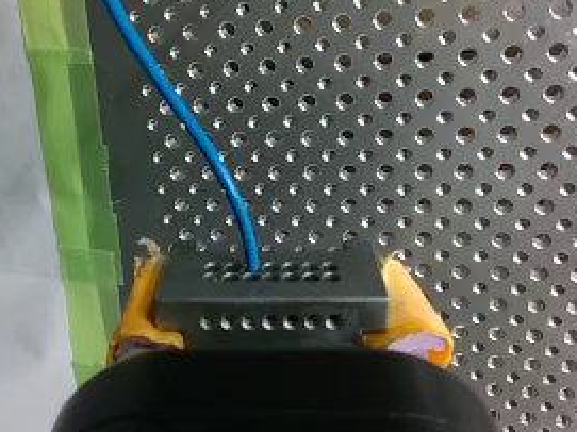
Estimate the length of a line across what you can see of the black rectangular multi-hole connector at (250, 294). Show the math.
Real span ≈ 4.2 cm
Edges: (156, 296), (386, 293)
Span in pixels = √((386 - 156)² + (296 - 293)²) = 230 px
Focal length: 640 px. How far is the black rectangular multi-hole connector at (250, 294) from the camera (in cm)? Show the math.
Depth = focal length × real span / span in pixels = 640 × 4.2 / 230 = 11.7 cm
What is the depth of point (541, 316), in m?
0.36
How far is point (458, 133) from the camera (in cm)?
33.5
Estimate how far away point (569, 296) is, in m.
0.35
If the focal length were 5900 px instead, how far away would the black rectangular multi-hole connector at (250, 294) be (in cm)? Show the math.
Depth = focal length × real span / span in pixels = 5900 × 4.2 / 230 = 107.7 cm
